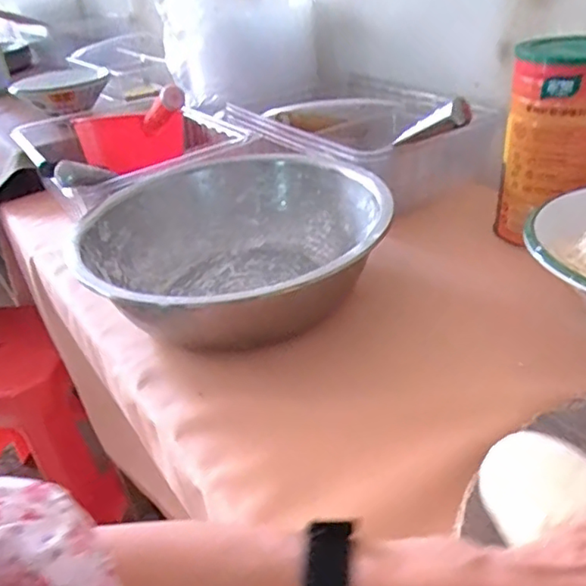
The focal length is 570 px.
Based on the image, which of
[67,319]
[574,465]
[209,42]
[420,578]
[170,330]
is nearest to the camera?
[420,578]

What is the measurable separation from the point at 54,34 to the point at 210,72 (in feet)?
2.848

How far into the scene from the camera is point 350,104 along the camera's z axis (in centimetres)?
88.6

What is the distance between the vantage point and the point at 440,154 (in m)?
0.791

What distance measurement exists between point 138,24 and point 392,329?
158.8 centimetres

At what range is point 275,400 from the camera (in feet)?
1.682

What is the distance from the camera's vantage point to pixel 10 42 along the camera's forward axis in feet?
5.180

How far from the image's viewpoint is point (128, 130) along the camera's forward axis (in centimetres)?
85.4

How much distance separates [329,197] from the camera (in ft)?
2.391

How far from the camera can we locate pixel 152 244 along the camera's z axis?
0.723m

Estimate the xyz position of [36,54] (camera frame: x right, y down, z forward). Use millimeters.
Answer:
(-759, -708, 1697)

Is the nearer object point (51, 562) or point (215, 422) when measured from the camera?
point (51, 562)

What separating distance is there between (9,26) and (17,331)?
926 millimetres

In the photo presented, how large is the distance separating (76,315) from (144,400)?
0.668ft

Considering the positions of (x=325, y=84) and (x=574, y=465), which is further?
(x=325, y=84)

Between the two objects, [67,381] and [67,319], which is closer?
[67,319]

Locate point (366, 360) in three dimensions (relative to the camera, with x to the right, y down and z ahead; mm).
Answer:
(67, 61, 523)

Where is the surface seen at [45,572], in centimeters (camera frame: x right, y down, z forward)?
(-9.2, 10.4, 21.4)

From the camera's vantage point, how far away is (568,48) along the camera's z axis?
1.979 feet

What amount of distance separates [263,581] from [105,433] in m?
0.826

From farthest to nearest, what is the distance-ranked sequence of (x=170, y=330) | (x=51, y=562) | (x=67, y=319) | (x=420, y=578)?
(x=67, y=319) → (x=170, y=330) → (x=420, y=578) → (x=51, y=562)

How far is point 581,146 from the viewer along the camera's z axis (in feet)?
2.005

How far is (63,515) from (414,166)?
66.8 cm
